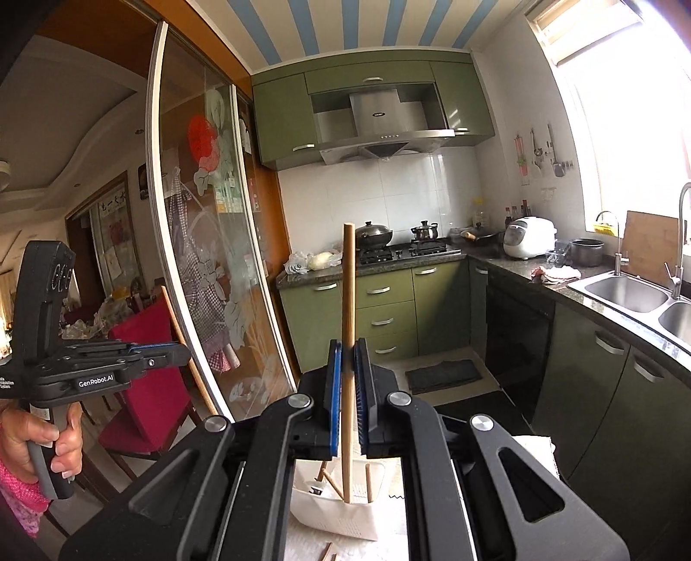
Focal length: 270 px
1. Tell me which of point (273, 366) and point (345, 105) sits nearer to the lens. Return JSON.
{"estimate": "point (273, 366)"}
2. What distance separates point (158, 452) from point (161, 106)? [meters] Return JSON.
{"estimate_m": 1.35}
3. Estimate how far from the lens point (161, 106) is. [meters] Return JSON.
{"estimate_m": 0.61}
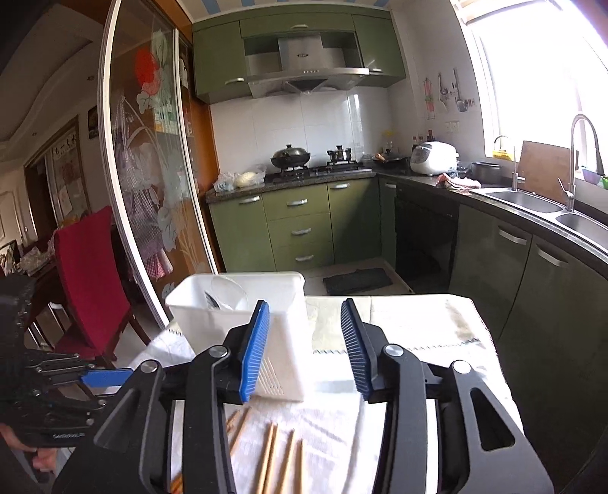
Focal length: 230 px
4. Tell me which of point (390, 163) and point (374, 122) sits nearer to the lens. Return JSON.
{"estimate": "point (390, 163)"}
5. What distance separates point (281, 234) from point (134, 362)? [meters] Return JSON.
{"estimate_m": 1.46}
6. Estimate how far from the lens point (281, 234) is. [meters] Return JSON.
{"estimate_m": 1.72}
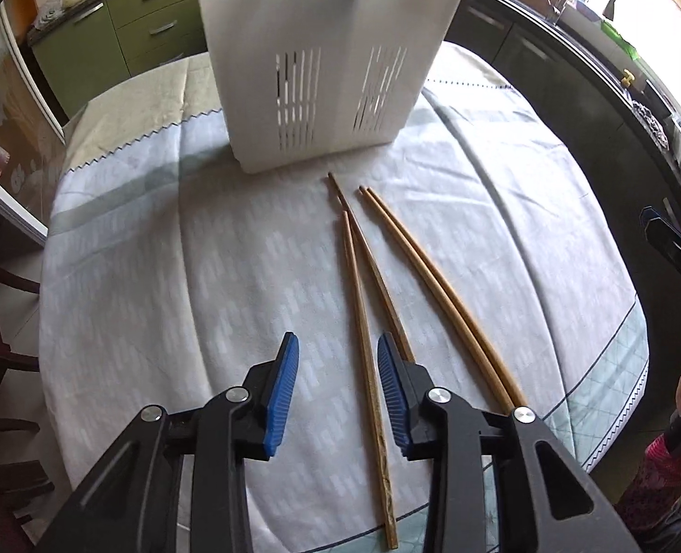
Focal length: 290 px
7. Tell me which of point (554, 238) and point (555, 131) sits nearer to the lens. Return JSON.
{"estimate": "point (554, 238)"}
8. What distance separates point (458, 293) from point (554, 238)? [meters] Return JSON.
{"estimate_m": 0.13}
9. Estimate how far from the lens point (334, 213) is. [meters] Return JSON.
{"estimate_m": 0.19}
